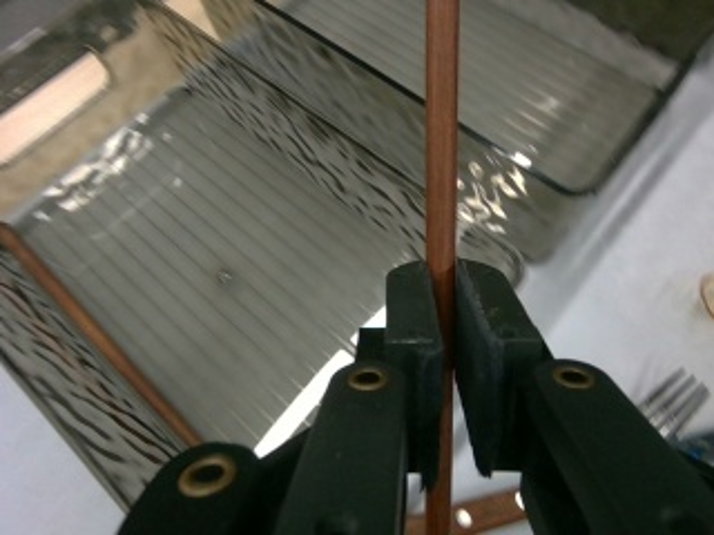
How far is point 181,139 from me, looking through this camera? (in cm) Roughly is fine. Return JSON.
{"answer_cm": 31}

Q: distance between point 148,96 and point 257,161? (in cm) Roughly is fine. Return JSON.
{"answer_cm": 9}

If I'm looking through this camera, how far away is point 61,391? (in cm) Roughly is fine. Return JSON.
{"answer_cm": 20}

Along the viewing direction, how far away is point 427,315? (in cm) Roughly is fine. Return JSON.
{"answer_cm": 8}

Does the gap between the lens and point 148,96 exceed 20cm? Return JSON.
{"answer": true}

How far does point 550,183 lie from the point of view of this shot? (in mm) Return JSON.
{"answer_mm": 185}

